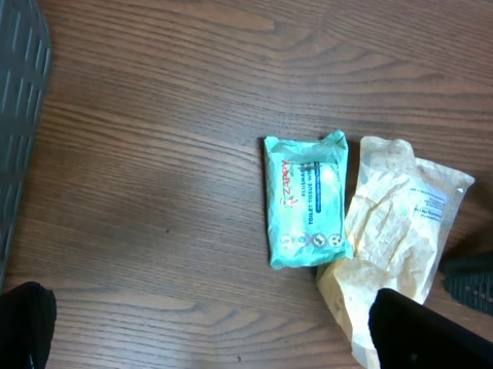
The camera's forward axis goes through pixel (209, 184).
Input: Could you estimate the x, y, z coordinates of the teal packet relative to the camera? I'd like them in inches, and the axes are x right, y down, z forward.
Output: (3.5, -0.8, 12.1)
